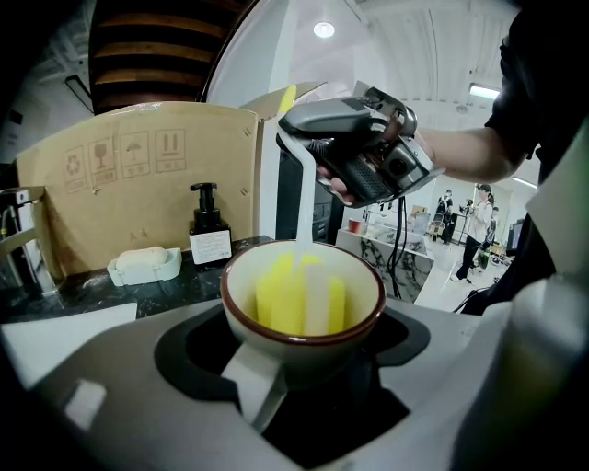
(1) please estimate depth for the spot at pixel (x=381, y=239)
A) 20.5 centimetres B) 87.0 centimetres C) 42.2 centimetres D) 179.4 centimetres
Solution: B)
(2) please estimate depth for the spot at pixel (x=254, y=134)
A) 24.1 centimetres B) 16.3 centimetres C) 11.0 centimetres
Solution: A)
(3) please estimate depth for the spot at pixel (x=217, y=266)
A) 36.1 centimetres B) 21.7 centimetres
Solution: B)
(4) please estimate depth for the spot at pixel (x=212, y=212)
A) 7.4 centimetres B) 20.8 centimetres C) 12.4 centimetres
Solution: B)
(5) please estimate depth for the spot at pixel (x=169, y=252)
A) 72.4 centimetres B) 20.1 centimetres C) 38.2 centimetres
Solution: B)
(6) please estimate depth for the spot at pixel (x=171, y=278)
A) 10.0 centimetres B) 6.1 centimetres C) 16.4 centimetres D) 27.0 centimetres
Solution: C)
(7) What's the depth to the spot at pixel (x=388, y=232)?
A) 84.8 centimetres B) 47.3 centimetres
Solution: A)
